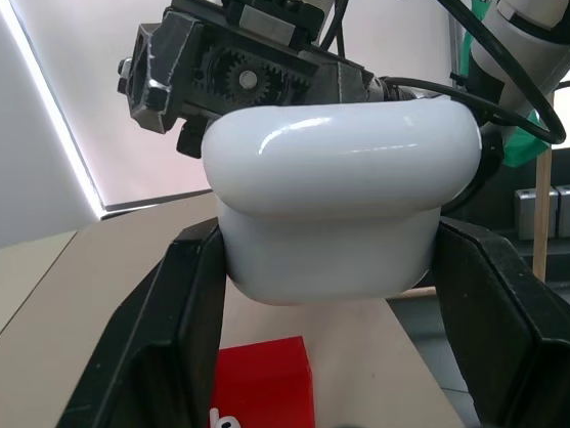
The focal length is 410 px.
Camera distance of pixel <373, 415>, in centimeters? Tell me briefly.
Seen from the camera, pixel <373, 415> lies at a depth of 24.4 cm.
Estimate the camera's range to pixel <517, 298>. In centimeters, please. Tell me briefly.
Measured from the camera, pixel <517, 298> is 6.3 cm away.
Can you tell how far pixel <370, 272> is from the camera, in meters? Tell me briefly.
The depth of pixel <370, 272> is 0.093 m.
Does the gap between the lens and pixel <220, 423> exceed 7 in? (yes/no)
yes
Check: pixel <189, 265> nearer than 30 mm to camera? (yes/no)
no
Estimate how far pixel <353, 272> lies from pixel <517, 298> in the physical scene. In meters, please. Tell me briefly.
Pixel <517, 298> and pixel <353, 272> sit about 0.036 m from each other.
